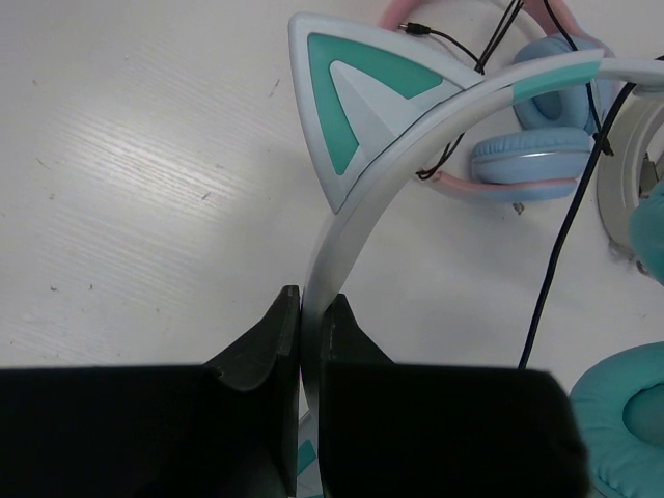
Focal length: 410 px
<question>Find the depth of the white worktop at <125, 187>. Answer in a sentence.</question>
<answer>The camera depth at the white worktop at <125, 187> is 12.0 inches.</answer>
<question>Say the depth of the headphones at <338, 233>. Answer in a sentence.</question>
<answer>Seen from the camera, the headphones at <338, 233> lie at a depth of 4.6 inches.</answer>
<question>whether the surface at <368, 260> is farther from the viewer than the surface at <394, 176></question>
<answer>Yes</answer>
<question>Depth to the surface at <191, 93>, please. Answer in a sentence.</question>
<answer>Along the camera's viewing axis, the surface at <191, 93> is 12.2 inches out.</answer>
<question>Find the depth of the surface at <578, 140>. Answer in a sentence.</question>
<answer>From the look of it, the surface at <578, 140> is 11.9 inches from the camera.</answer>
<question>What is the distance between the headphones at <338, 233> and the surface at <578, 140>, measured point to point? Answer in a sentence.</question>
<answer>The distance of the headphones at <338, 233> from the surface at <578, 140> is about 10.7 inches.</answer>
<question>Now find how far the surface at <293, 415> is from the white worktop at <125, 187>. Answer in a sentence.</question>
<answer>The distance of the white worktop at <125, 187> from the surface at <293, 415> is about 11.0 inches.</answer>
<question>How far is it from the surface at <191, 93> over to the surface at <297, 252>? Answer in a sentence.</question>
<answer>The actual distance between the surface at <191, 93> and the surface at <297, 252> is close to 5.8 inches.</answer>
